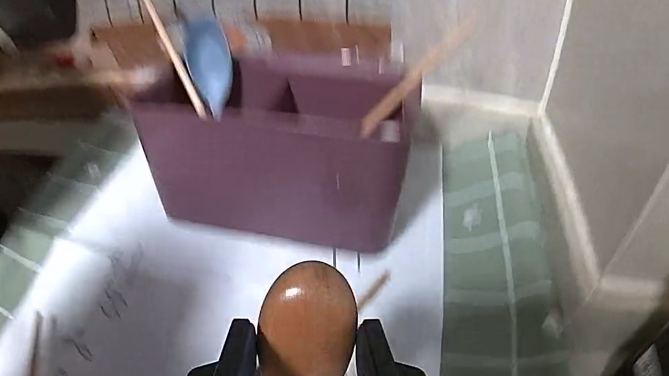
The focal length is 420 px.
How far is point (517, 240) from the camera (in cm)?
27.1
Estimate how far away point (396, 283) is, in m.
0.277
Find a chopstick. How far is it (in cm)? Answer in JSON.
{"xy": [150, 9], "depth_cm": 29.5}
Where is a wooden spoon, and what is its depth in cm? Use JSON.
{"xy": [310, 309], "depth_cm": 11.0}
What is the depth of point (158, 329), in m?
0.254
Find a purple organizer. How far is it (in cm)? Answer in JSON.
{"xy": [283, 164], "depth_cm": 25.1}
